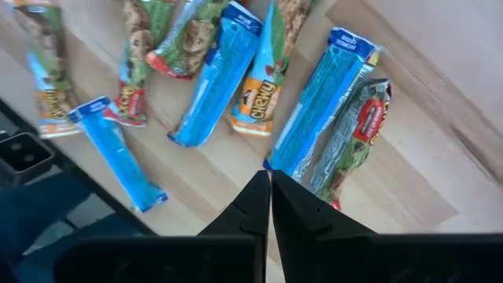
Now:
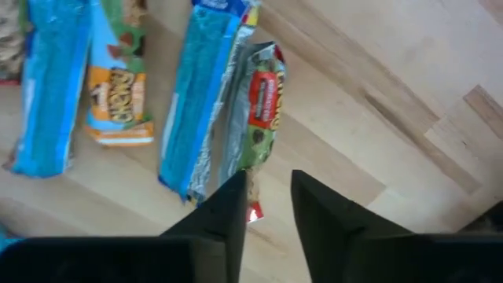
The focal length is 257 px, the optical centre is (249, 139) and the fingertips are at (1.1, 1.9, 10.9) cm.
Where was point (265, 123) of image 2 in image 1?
[366, 138]
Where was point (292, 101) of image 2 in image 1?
[387, 125]
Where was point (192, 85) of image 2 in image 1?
[316, 100]
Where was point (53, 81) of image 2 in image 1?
[220, 83]
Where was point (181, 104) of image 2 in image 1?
[303, 112]
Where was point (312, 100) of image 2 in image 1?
[405, 126]
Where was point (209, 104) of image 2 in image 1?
[325, 116]
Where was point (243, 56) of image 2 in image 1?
[358, 86]
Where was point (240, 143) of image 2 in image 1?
[341, 149]
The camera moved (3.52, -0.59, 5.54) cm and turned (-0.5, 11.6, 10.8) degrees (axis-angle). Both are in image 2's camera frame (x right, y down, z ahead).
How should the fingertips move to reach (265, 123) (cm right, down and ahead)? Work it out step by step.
In image 1: (366, 138)
Lens distortion: small
Corrected for the turn = (366, 138) rotated by (0.5, -11.6, -10.8) degrees = (306, 120)
Shift in x = 306 − 265 = 41 px
Pixels from centre = 306 − 249 = 57 px
Depth = (focal length × move right − pixels from centre × move ahead) ÷ shift = (257 × 3.52 − 57 × 5.54) ÷ 41 = (904.64 − 315.78) ÷ 41 = 588.86 ÷ 41 = 14.4 cm
Right of the camera = (x − centre x) × depth ÷ focal length = (265 − 249) × 14.4 ÷ 257 = 0.9 cm
Down from the camera = (y − centre y) × depth ÷ focal length = (123 − 139) × 14.4 ÷ 257 = -0.9 cm
Offset = (right, down, depth) − fingertips = (0.9, -0.9, 14.4) − (1.1, 1.9, 10.9) = (-0.2, -2.8, 3.5) cm
If I closed now, would that point be between the fingertips? no
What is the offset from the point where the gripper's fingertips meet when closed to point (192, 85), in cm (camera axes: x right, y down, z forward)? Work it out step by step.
In image 1: (316, 100)
Lens distortion: small
Corrected for the turn = (316, 100) rotated by (0.5, -11.6, -10.8) degrees = (254, 92)
Shift in x = 254 − 192 = 62 px
Pixels from centre = 254 − 249 = 5 px
Depth = (focal length × move right − pixels from centre × move ahead) ÷ shift = (257 × 3.52 − 5 × 5.54) ÷ 62 = (904.64 − 27.7) ÷ 62 = 876.94 ÷ 62 = 14.1 cm
Right of the camera = (x − centre x) × depth ÷ focal length = (192 − 249) × 14.1 ÷ 257 = -3.1 cm
Down from the camera = (y − centre y) × depth ÷ focal length = (85 − 139) × 14.1 ÷ 257 = -3.0 cm
Offset = (right, down, depth) − fingertips = (-3.1, -3.0, 14.1) − (1.1, 1.9, 10.9) = (-4.2, -4.9, 3.2) cm
If I closed now, would that point be between the fingertips? no
